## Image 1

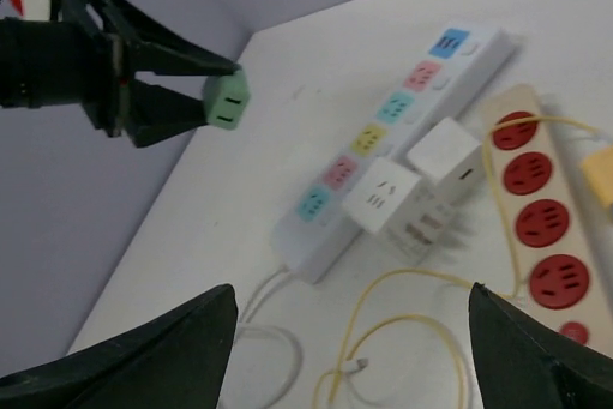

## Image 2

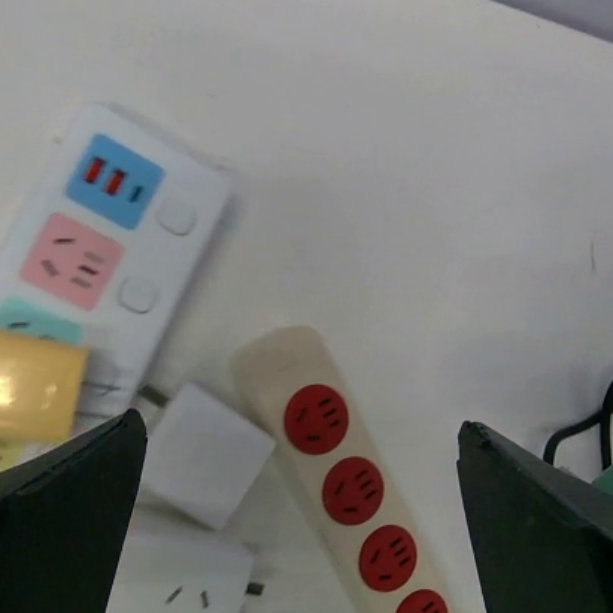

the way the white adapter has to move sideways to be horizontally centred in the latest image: right.
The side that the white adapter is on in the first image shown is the right.
